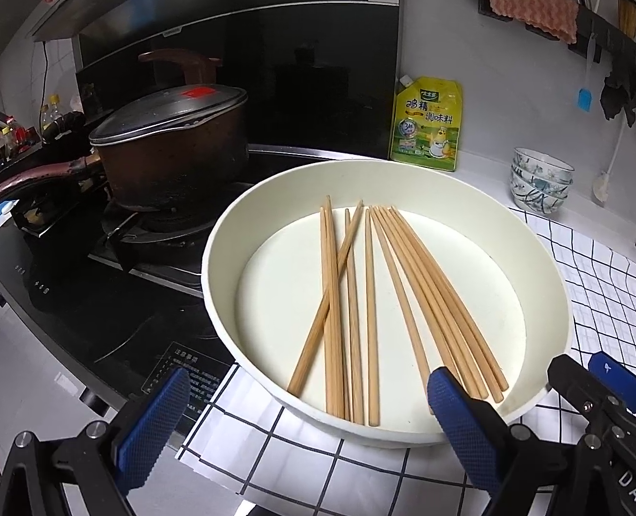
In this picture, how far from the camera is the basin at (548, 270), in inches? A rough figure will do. The distance between the lens and the basin at (548, 270) is 8 in.
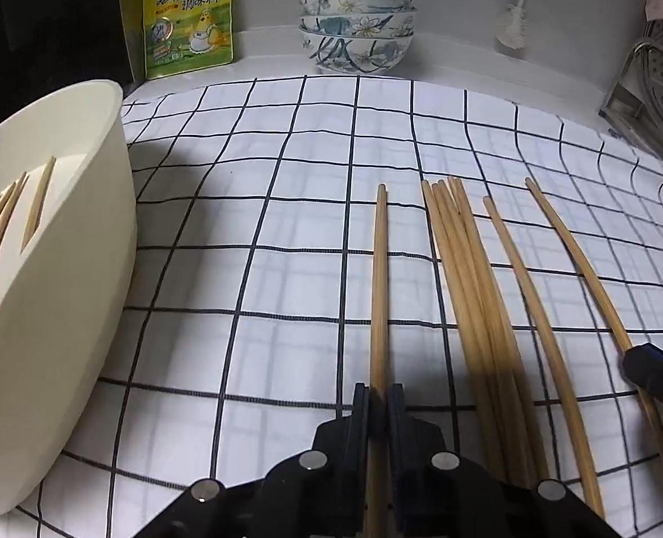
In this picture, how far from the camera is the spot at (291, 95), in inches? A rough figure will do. The distance between the lens and the spot at (291, 95) is 11 in.
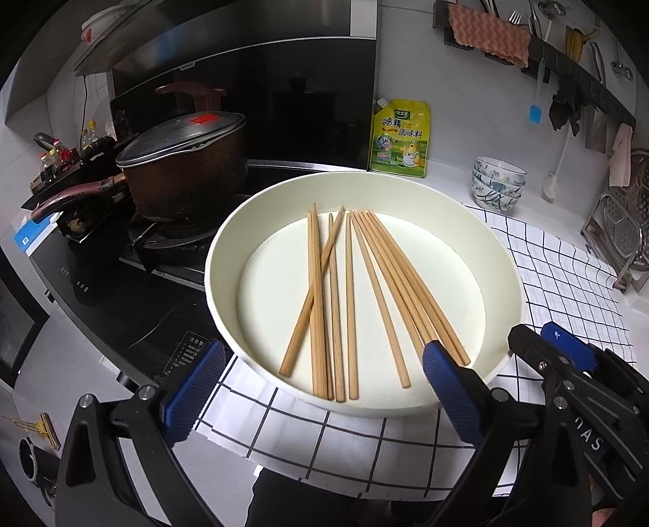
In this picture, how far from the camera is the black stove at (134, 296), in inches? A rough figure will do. The distance between the lens and the black stove at (134, 296) is 10 in.
